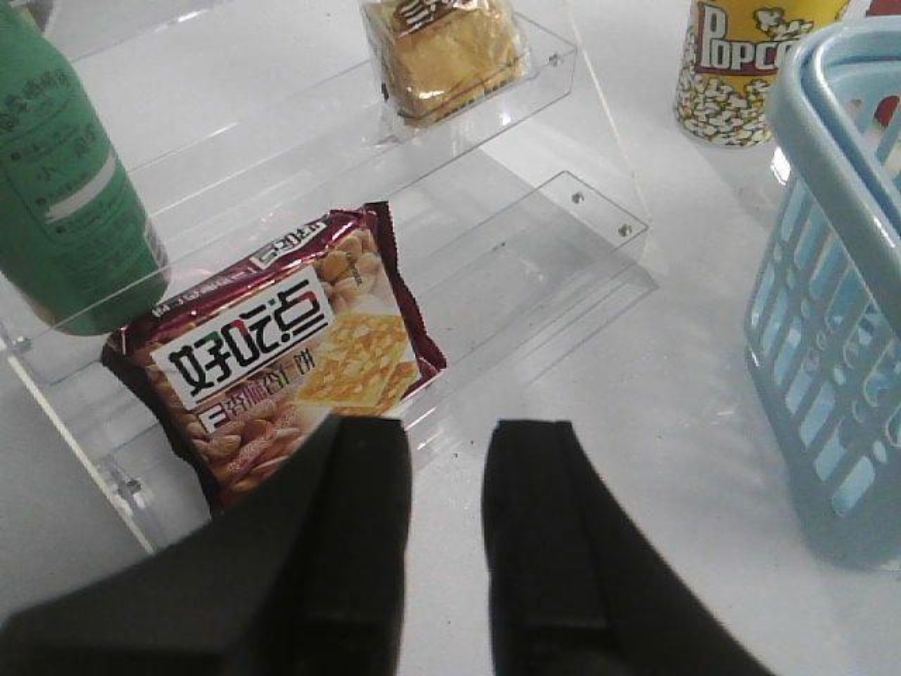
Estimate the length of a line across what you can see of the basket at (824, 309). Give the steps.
Actual size ≈ 25.6 cm
Edges: (822, 30), (822, 552)
Size in pixels = 552 - 30 = 522 px
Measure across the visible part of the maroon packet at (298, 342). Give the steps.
Actual size ≈ 13.5 cm
Edges: (161, 425), (401, 280)
Size in pixels = √((401 - 161)² + (425 - 280)²) = 280 px
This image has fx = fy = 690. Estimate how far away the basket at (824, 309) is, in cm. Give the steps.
Depth = focal length · actual size / size in pixels = 690 · 25.6 / 522 = 33.8 cm
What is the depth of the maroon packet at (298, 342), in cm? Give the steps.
Depth = focal length · actual size / size in pixels = 690 · 13.5 / 280 = 33.3 cm
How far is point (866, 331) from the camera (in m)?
0.288
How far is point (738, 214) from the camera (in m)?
0.508
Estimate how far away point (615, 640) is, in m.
0.068
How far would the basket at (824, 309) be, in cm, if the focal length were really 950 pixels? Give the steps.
Depth = focal length · actual size / size in pixels = 950 · 25.6 / 522 = 46.6 cm
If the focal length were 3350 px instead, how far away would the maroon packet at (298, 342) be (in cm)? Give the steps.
Depth = focal length · actual size / size in pixels = 3350 · 13.5 / 280 = 161.5 cm
